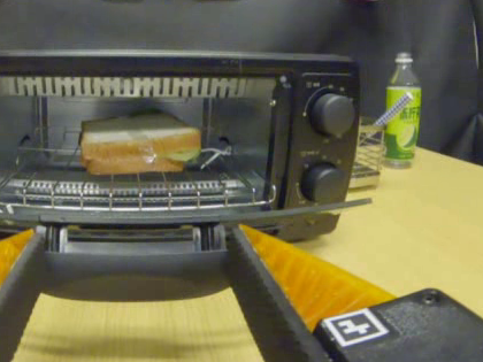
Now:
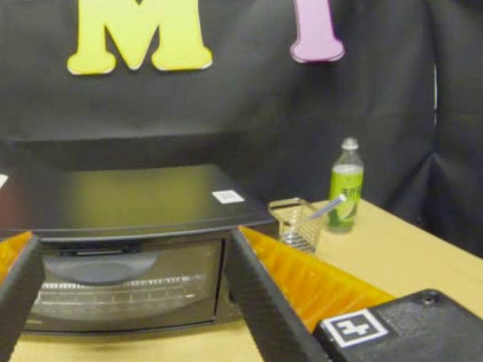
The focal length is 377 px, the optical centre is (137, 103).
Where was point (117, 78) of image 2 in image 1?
[149, 2]
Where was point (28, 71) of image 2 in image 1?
out of view
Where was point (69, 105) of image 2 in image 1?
[97, 26]
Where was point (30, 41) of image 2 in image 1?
out of view
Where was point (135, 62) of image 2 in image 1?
out of view
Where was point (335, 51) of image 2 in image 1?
out of view
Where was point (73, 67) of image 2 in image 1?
out of view
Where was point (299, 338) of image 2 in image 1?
on the gripper
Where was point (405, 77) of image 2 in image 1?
[444, 28]
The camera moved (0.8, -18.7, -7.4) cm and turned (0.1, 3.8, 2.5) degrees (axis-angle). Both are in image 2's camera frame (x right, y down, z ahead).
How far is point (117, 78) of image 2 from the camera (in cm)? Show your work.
Same point in image 1: (149, 2)
Lens distortion: too large to triangulate
Depth by eye ≈ 87.5 cm
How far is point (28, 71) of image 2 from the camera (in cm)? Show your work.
Same point in image 1: out of view, so can't triangulate
Depth by eye ≈ 85.6 cm
